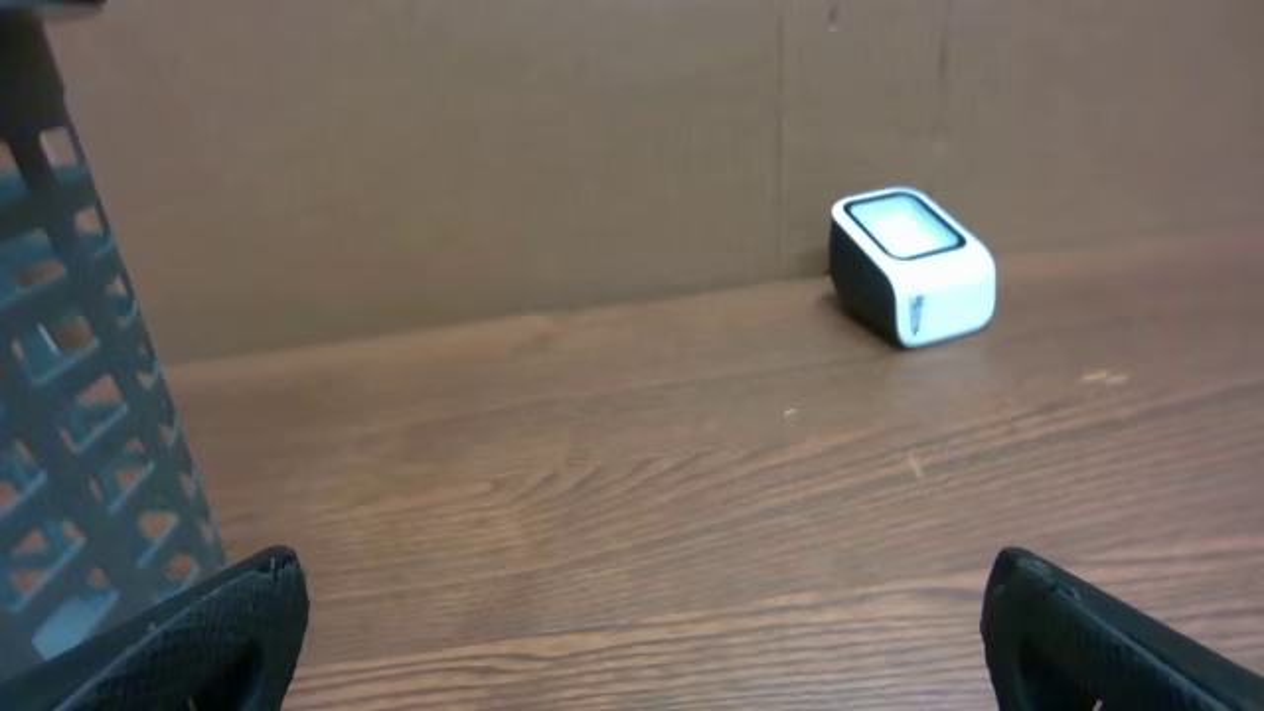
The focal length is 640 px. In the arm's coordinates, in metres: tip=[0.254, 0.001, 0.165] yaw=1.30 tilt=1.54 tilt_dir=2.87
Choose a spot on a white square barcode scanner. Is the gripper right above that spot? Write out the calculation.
White square barcode scanner: at (911, 263)
Going straight down, the gripper lands: below the image
Gap right in the image ≈ 0.198 m
Gap up in the image ≈ 0.388 m
Image right, in the arm's axes = (cos(yaw), sin(yaw)) = (cos(1.30), sin(1.30)) = (0.267, 0.964)
Image up, in the arm's axes = (-sin(yaw), cos(yaw)) = (-0.964, 0.267)
Move = gap right * image right + gap up * image up = 0.198 * (0.267, 0.964) + 0.388 * (-0.964, 0.267) = (-0.321, 0.294) m
Target = tip + move = (0.254, 0.001) + (-0.321, 0.294) = (-0.067, 0.295) m
Distance to move = sqrt((-0.321)^2 + 0.294^2) = 0.435 m
Lined up (within 0.02 m)? 0.435 >= 0.02, so no
